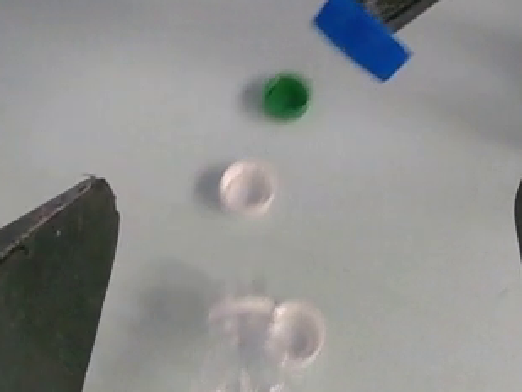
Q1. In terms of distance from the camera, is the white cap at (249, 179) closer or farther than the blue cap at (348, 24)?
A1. farther

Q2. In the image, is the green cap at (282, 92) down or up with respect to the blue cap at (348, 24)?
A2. down

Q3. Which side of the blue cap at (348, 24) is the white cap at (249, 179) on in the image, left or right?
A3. left

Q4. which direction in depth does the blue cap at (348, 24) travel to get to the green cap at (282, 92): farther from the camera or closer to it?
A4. farther

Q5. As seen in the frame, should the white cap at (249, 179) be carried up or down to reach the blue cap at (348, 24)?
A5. up

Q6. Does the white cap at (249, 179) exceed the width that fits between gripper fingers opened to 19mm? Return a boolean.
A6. true

